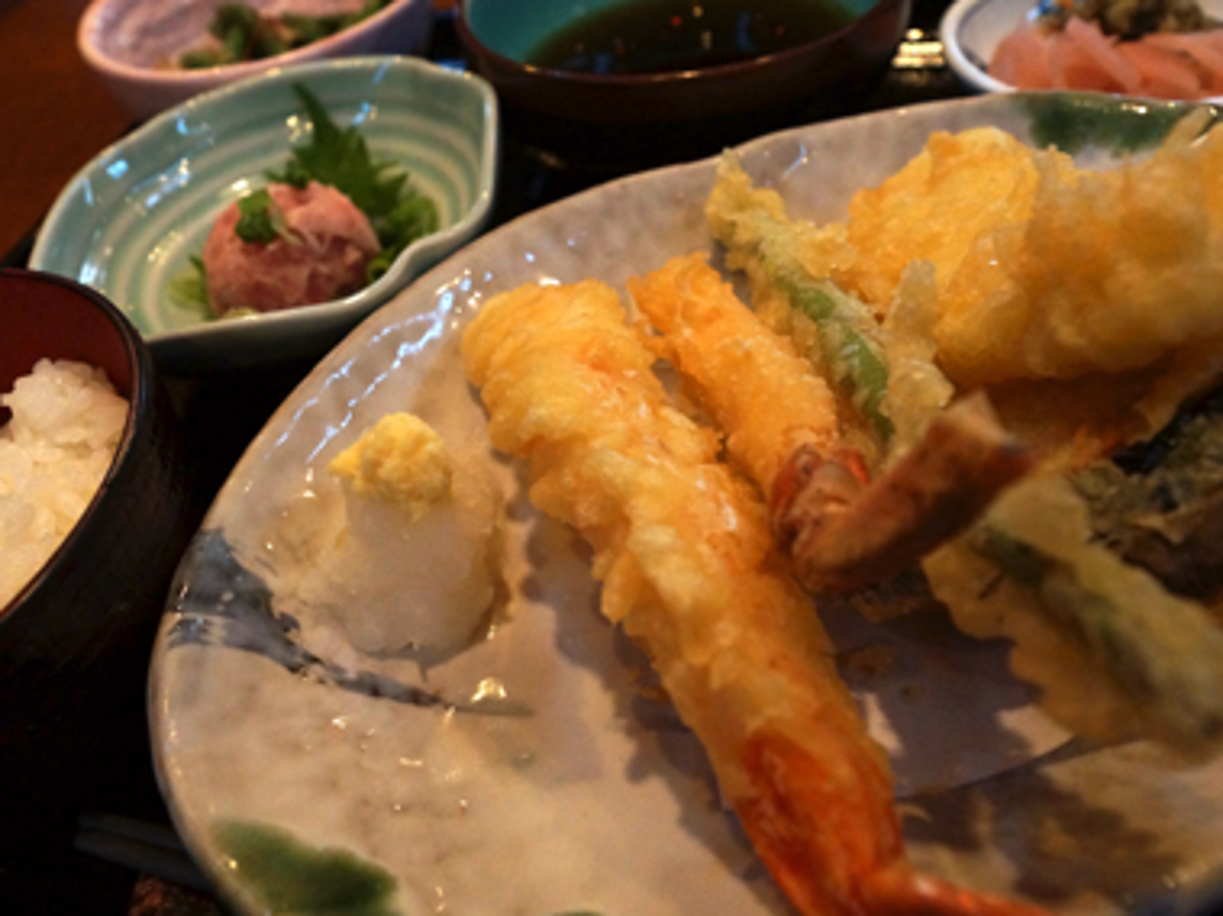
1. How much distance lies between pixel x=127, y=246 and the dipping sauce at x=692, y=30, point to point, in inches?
6.3 in
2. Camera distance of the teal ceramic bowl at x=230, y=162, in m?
0.338 m
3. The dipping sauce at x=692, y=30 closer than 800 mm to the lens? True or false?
true
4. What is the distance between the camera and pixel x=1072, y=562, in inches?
5.7 in
